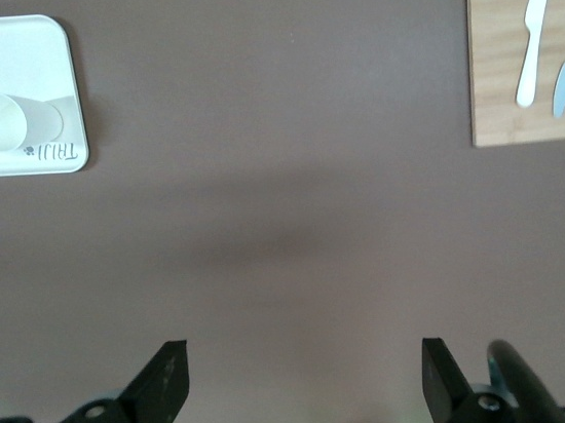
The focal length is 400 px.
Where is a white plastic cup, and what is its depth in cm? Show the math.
Position in the image: (31, 122)
Edge pixels: (31, 100), (31, 145)
Apparent span = 145 − 100 = 45 px
Physical span ≈ 6.0 cm
Distance = focal length × physical span ÷ apparent span = 400 × 6.0 ÷ 45 = 53.3 cm
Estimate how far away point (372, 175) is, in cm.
58.2
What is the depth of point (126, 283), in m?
0.636
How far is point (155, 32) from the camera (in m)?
0.553
